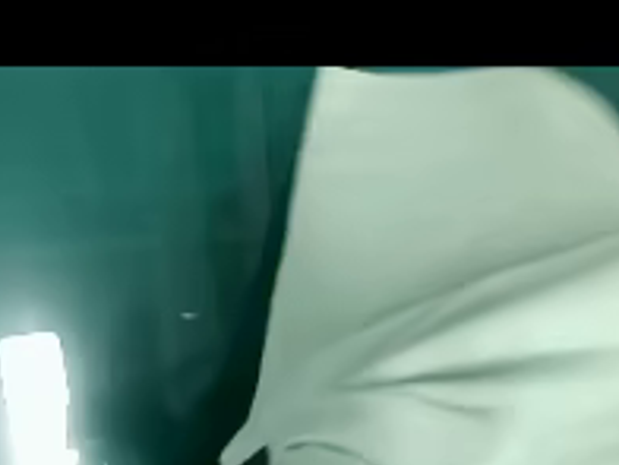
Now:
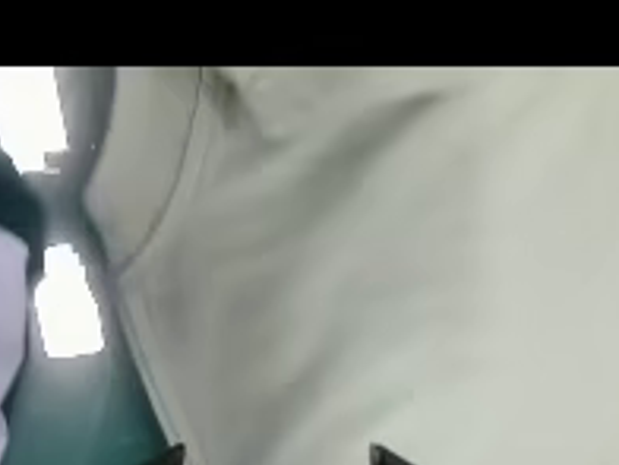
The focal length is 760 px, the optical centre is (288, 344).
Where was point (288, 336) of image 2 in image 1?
out of view
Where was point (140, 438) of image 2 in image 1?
out of view
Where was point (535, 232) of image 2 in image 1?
out of view
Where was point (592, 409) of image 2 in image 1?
out of view
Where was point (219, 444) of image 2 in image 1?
out of view
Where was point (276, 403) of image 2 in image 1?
out of view
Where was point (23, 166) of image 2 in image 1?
out of view
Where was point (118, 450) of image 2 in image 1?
out of view
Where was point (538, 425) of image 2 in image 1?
out of view
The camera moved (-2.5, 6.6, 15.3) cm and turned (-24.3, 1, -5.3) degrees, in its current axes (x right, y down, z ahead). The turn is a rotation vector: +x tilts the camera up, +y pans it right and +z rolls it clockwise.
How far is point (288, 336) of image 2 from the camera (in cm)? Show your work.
Match in image 1: out of view, so can't triangulate
Depth by eye ≈ 27.0 cm
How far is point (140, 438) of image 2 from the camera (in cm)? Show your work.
Match in image 1: out of view, so can't triangulate
Depth by eye ≈ 27.8 cm
